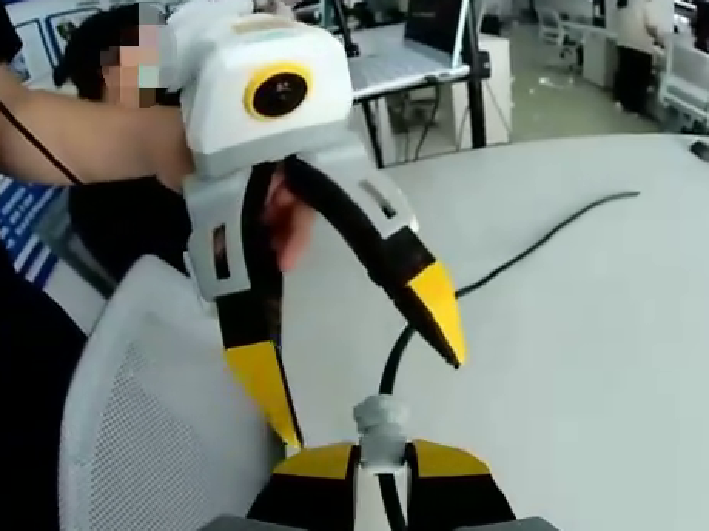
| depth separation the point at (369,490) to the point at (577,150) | 252 mm |
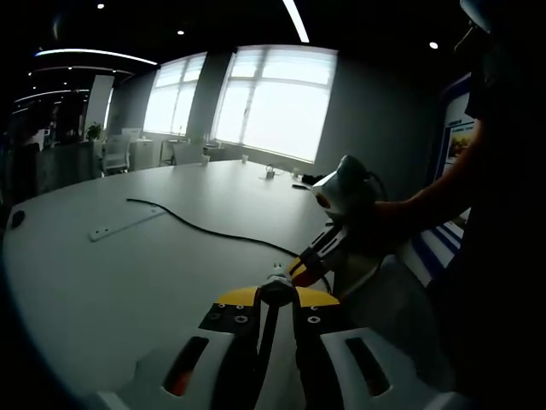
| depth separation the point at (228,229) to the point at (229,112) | 2277 mm |
